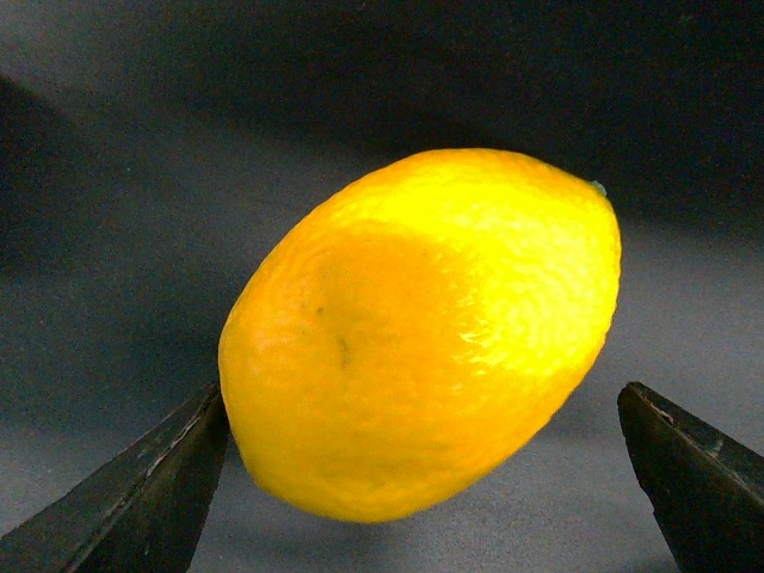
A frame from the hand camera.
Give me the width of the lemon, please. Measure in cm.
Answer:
5.5 centimeters
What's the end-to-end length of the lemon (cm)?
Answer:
8.2 centimeters
